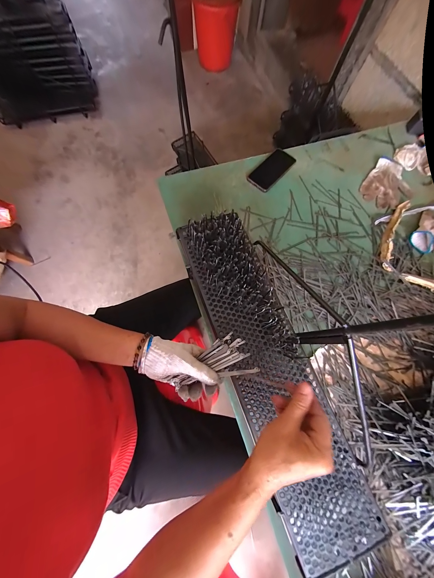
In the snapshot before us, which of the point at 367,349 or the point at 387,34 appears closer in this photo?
the point at 367,349

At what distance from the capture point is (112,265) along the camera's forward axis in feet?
3.727

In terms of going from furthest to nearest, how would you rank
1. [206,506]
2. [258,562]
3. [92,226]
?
1. [92,226]
2. [258,562]
3. [206,506]

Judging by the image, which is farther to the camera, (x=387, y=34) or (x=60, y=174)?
(x=60, y=174)

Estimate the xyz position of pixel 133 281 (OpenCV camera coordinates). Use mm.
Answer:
(-483, -46, 1153)

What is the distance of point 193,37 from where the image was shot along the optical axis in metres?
1.632

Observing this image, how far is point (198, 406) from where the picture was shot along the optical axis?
20.71 inches

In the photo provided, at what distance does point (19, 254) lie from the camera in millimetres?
1099

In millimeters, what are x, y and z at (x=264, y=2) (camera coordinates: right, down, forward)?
(374, -2274, 1570)

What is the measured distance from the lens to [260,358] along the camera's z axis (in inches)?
14.40

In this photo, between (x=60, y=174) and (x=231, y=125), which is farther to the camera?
(x=231, y=125)

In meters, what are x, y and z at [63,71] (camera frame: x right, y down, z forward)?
(-1.058, -1.497, 1.364)

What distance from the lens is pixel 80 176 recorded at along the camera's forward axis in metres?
1.325

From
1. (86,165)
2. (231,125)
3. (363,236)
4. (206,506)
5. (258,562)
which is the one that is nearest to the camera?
(206,506)

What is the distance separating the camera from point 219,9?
1.371 meters

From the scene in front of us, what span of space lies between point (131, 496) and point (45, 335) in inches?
13.83

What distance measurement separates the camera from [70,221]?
117.5 cm

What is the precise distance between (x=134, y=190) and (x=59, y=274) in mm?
702

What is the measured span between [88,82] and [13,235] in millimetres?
1254

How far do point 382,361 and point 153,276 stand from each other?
1065mm

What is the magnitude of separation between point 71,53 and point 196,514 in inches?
92.43

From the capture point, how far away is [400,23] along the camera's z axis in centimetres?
79.6

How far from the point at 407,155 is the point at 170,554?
1.086 meters
